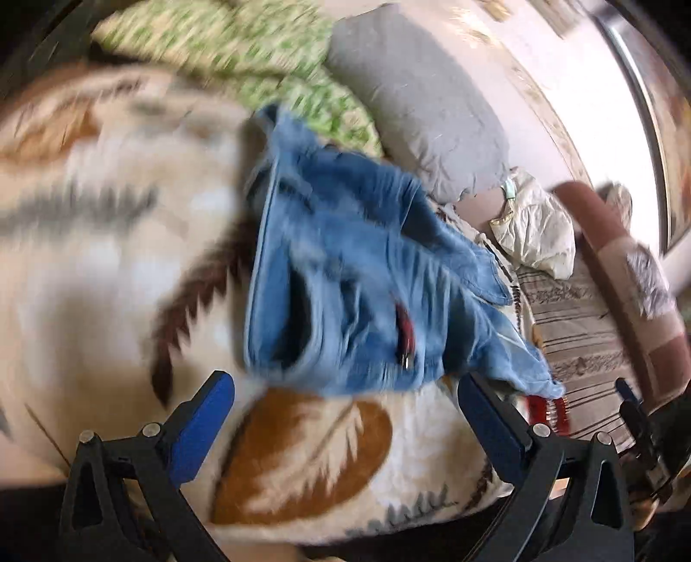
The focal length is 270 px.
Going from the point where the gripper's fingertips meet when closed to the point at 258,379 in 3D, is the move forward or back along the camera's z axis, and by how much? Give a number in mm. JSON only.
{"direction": "forward", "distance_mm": 24}

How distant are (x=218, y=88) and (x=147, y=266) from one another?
36.8 centimetres

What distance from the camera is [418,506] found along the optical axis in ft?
0.589

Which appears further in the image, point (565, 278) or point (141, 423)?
point (565, 278)

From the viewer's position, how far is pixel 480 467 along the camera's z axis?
9.37 inches

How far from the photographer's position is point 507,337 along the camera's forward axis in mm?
303

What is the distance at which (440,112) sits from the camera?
45.7 centimetres

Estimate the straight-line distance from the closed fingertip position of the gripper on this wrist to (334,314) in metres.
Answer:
0.055

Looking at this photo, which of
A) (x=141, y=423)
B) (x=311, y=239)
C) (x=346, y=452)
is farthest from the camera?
(x=311, y=239)

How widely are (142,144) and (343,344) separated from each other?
265 millimetres

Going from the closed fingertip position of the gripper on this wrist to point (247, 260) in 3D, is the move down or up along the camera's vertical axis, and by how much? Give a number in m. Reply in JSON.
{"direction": "up", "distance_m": 0.063}

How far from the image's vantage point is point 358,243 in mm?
248

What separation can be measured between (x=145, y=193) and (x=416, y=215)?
0.993 ft

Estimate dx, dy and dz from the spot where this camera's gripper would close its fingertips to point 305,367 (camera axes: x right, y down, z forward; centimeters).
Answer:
(-2.2, 0.6, 1.8)

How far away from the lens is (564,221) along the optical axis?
64.0cm

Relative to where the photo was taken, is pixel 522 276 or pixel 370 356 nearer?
pixel 370 356

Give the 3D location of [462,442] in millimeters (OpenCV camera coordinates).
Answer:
(128, 157, 237)

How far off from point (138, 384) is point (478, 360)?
0.291m

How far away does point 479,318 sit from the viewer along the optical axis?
0.812 ft

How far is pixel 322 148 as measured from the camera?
0.941ft

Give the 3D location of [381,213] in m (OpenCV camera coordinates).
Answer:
(0.043, -0.096, 0.294)

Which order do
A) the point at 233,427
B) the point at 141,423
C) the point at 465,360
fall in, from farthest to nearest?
1. the point at 465,360
2. the point at 233,427
3. the point at 141,423

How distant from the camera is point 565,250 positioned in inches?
25.76

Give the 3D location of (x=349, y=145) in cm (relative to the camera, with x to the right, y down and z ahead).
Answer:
(1.0, -30.5, 47.0)

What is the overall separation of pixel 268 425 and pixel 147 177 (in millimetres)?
214

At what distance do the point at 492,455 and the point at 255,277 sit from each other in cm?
15.3
